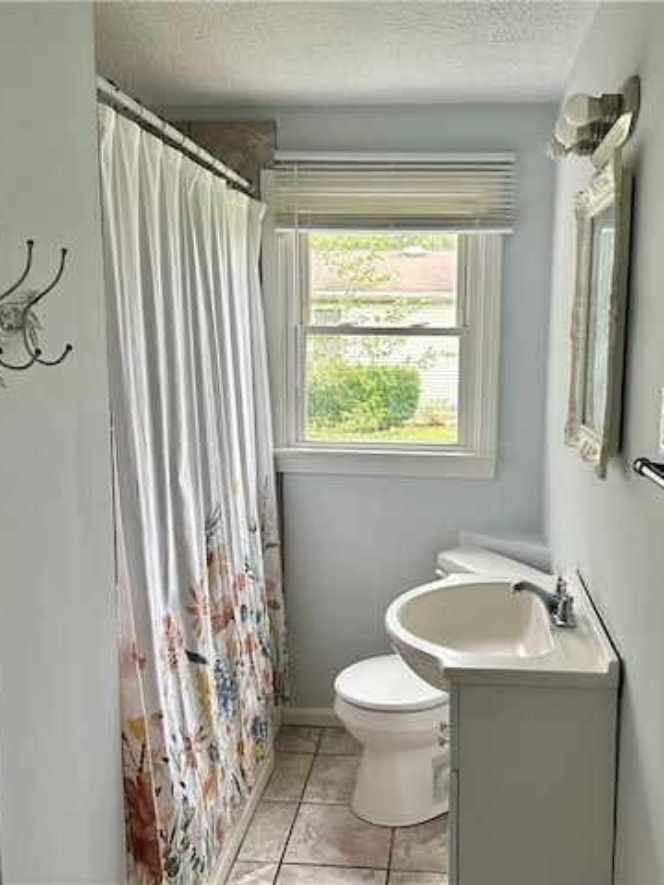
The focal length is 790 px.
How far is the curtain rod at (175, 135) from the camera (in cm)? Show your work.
Edge pixels: (95, 85), (255, 192)
Actual size ≈ 48.3 cm
Apparent size = √((255 − 95)² + (192 − 85)²) = 192 px
Distance from the camera = focal length × actual size / apparent size = 790 × 48.3 / 192 = 198.7 cm
